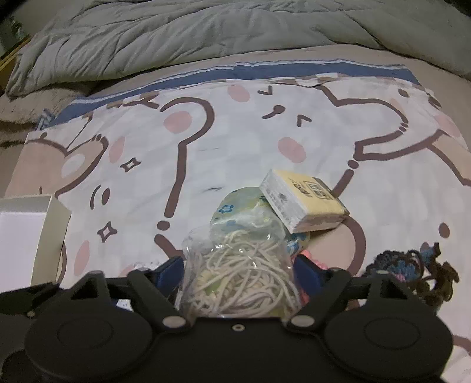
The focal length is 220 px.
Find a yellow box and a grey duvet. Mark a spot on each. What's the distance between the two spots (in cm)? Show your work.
Yellow box: at (303, 203), depth ≈ 15.9 cm
Grey duvet: at (206, 35), depth ≈ 40.1 cm
Difference across the image ≈ 41.6 cm
Depth difference = 40.1 − 15.9 = 24.2 cm
Straight-line distance = √(difference across the image² + depth difference²) = √(41.6² + 24.2²) = 48.1 cm
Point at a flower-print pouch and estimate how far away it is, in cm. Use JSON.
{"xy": [241, 209], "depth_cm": 20.2}
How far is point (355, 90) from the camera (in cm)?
29.0
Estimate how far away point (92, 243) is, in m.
0.230
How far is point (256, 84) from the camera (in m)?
0.314
